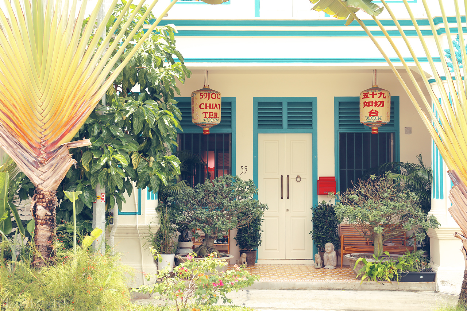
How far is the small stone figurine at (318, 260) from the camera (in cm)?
684.8
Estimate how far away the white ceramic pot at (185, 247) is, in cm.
640.2
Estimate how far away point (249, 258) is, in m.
6.977
